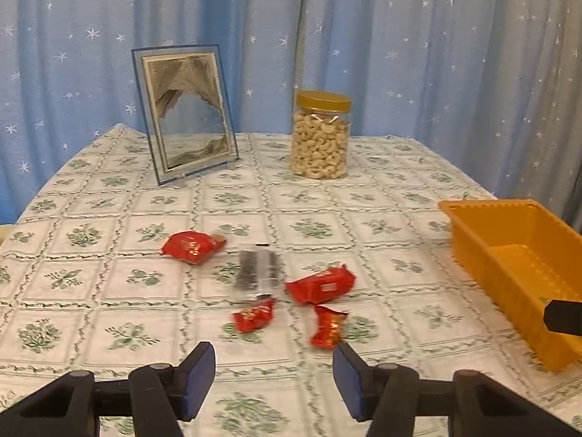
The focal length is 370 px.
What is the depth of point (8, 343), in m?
0.281
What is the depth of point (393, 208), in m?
0.529
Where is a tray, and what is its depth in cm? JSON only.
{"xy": [518, 250], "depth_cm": 46.2}
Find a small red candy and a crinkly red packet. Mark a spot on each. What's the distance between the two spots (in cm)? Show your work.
Small red candy: at (327, 285), depth ≈ 34.9 cm
Crinkly red packet: at (192, 248), depth ≈ 38.0 cm
Gap in the image plane ≈ 14.1 cm
Depth gap = 38.0 - 34.9 = 3.1 cm
Straight-line distance = √(gap in the image plane² + depth gap²) = √(14.1² + 3.1²) = 14.4 cm
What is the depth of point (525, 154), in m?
1.056
